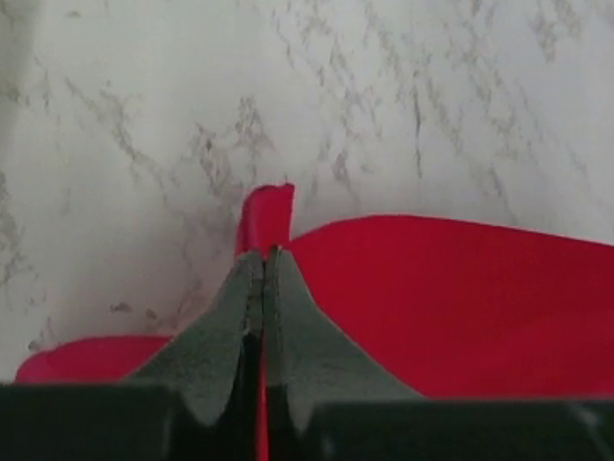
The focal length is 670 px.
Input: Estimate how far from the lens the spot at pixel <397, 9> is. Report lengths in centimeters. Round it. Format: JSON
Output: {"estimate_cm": 60}
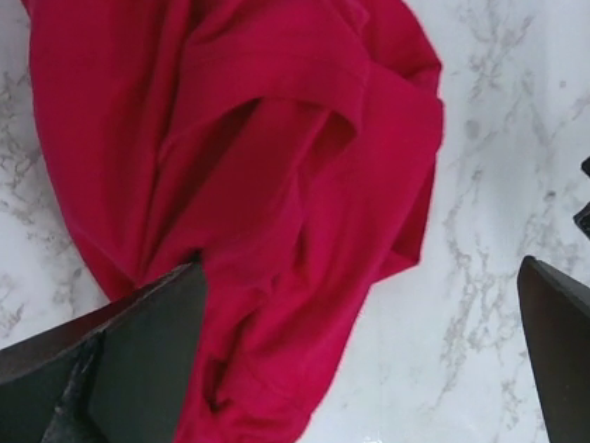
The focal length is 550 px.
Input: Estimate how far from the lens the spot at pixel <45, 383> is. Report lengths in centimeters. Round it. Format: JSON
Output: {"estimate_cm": 8}
